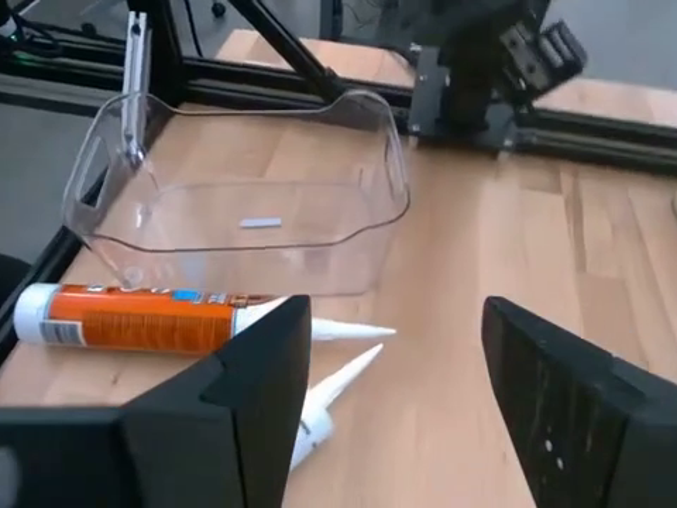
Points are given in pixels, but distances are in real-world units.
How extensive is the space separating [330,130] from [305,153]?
51 mm

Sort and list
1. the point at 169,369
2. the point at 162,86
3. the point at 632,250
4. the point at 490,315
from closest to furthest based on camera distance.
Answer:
the point at 490,315 → the point at 169,369 → the point at 632,250 → the point at 162,86

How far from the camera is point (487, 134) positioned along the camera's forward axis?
0.528 m

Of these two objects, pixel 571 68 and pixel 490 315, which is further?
pixel 571 68

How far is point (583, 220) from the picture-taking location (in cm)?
48.0

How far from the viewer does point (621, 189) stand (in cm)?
51.0

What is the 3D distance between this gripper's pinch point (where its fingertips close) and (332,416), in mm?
261

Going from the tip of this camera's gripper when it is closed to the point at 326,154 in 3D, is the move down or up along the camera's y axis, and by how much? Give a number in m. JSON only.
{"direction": "up", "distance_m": 0.134}

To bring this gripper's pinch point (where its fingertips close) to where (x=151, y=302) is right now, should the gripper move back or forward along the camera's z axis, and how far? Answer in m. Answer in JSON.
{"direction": "forward", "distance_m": 0.236}

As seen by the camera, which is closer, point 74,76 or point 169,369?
point 169,369

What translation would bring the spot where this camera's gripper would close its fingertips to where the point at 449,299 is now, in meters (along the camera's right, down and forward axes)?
(0.087, 0.023, 0.307)

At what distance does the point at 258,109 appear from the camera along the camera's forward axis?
58.0 cm

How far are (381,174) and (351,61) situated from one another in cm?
22.7

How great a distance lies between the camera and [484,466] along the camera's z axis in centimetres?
32.9

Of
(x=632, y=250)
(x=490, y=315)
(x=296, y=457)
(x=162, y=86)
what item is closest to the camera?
(x=490, y=315)

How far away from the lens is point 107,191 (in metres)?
0.473

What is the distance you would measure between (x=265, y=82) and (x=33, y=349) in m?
0.396

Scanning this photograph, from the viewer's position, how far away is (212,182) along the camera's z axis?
0.497 m

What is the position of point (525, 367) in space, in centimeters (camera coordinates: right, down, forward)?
(3.5, 2.1, 8.3)

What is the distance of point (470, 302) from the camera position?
414 mm

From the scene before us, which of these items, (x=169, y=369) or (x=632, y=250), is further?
(x=632, y=250)

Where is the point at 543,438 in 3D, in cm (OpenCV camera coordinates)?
(3.5, 3.2, 7.7)

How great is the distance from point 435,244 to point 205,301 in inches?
8.98

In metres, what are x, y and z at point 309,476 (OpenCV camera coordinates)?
(-0.020, 0.157, 0.322)

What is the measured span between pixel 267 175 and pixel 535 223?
0.293m

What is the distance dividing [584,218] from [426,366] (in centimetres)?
25.8

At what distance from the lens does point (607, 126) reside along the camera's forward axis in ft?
1.789
